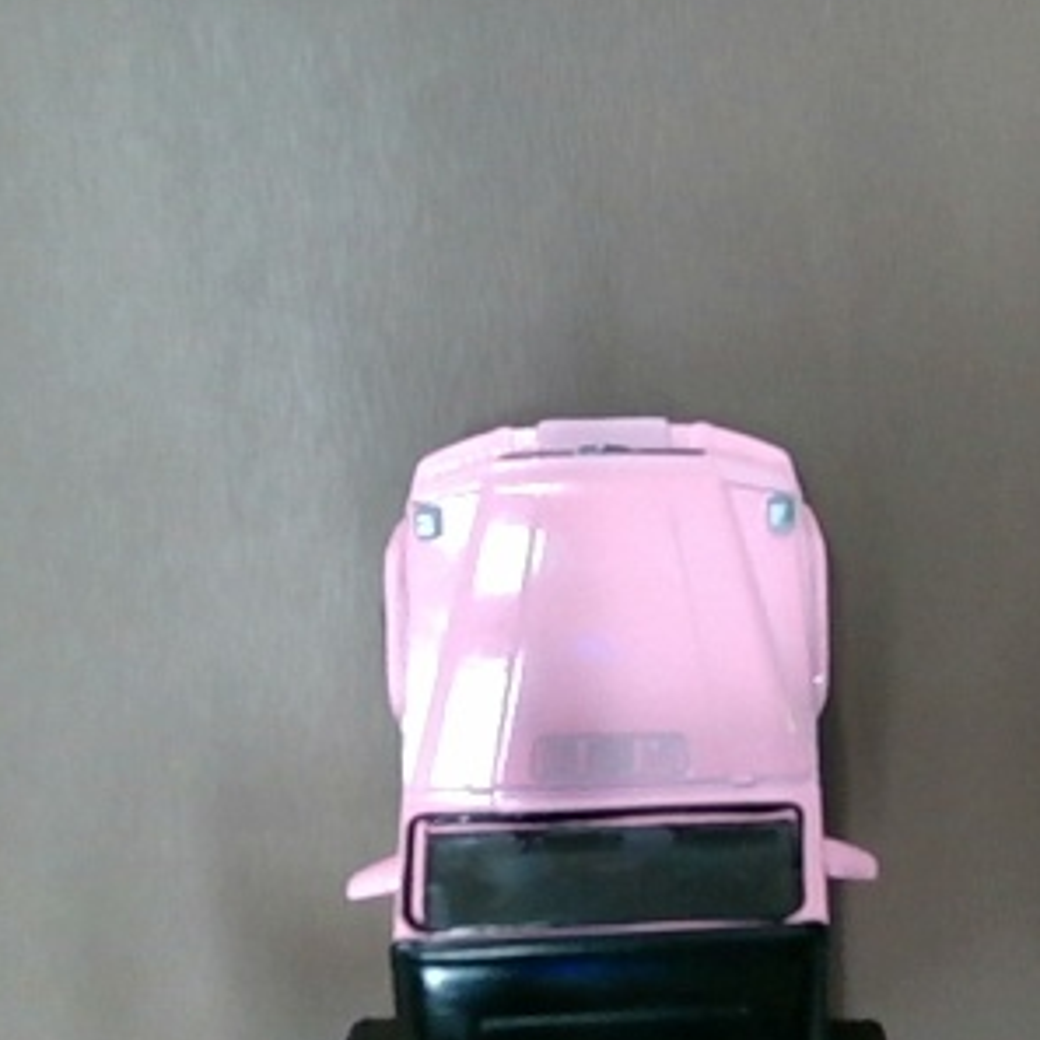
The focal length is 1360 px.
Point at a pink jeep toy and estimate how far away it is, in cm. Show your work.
Location: (607, 593)
Endpoints: (594, 423), (612, 927)
Size in the image = sqrt((612 - 594)^2 + (927 - 423)^2) = 504 px
Physical size: about 5.3 cm
Distance = focal length * physical size / size in the image = 1360 * 5.3 / 504 = 14.3 cm
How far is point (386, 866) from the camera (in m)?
0.16
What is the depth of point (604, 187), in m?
0.17
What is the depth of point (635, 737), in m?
0.14
